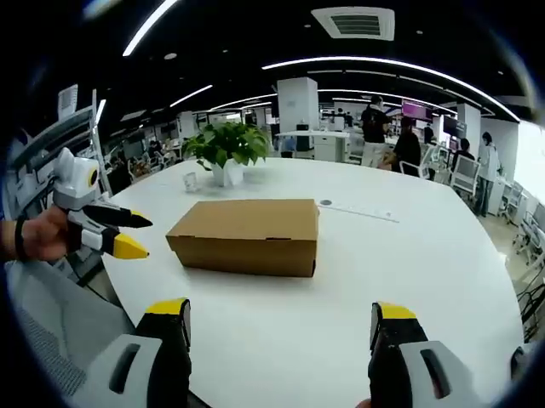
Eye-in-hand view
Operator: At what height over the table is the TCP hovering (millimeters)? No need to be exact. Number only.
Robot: 151
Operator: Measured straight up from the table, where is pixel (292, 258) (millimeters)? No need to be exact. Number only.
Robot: 52
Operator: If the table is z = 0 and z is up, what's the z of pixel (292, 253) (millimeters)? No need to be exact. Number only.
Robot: 62
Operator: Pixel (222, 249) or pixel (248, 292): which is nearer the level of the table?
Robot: pixel (248, 292)
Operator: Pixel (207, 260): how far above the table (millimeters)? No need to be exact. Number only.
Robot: 30
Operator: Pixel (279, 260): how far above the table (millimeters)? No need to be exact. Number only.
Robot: 46
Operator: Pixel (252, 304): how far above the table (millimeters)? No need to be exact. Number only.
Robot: 0
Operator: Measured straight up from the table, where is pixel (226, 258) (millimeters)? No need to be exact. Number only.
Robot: 42
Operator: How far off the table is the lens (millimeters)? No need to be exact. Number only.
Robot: 266
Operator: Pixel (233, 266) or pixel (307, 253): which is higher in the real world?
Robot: pixel (307, 253)
